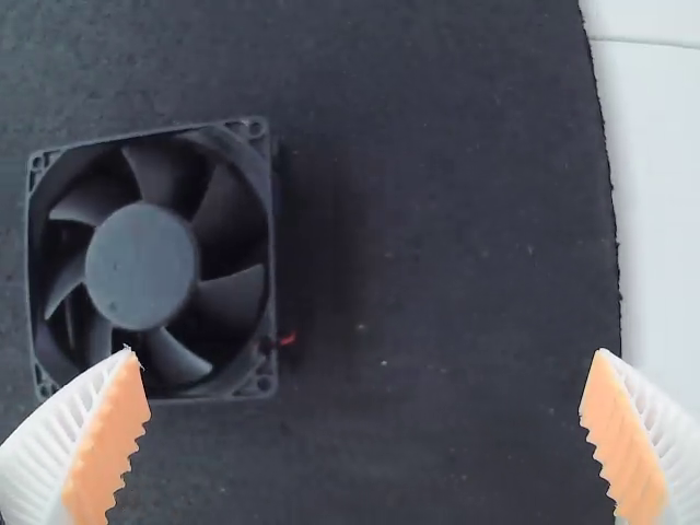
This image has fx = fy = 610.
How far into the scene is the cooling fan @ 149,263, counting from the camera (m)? Looks like 0.190 metres.
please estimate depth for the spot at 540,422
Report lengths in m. 0.226 metres or so.
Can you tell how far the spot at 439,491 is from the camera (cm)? Approximately 22.5 centimetres.
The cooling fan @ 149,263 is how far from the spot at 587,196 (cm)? It comes to 16.9 centimetres.
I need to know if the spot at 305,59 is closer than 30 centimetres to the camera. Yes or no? Yes.
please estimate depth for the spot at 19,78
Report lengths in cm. It's roughly 22.0 centimetres from the lens.
